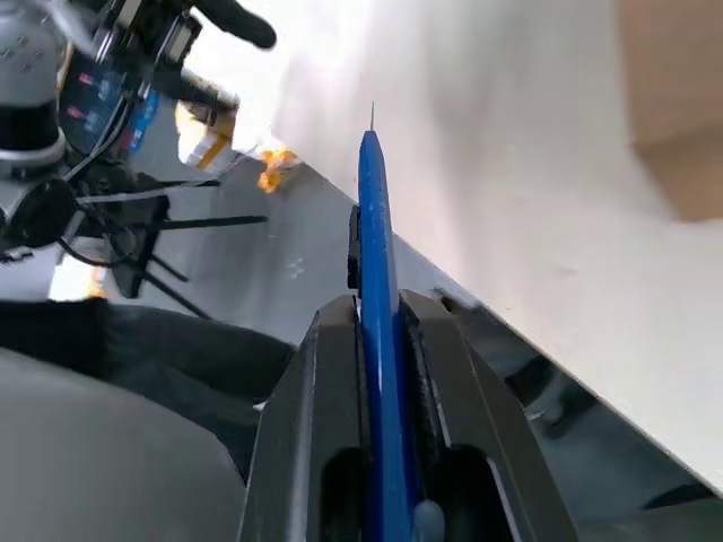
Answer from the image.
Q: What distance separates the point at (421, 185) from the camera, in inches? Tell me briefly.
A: Measured from the camera, the point at (421, 185) is 9.6in away.
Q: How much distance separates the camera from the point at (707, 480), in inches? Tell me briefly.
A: The camera sees the point at (707, 480) at a depth of 5.2in.
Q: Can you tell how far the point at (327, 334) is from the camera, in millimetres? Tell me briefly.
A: Looking through the camera, the point at (327, 334) is about 72mm away.
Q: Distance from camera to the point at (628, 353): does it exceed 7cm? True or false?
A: True
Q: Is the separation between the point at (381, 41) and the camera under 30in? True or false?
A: True
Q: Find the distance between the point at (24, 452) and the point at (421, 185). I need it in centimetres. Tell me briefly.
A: Taking depth into account, the point at (24, 452) and the point at (421, 185) are 21.4cm apart.
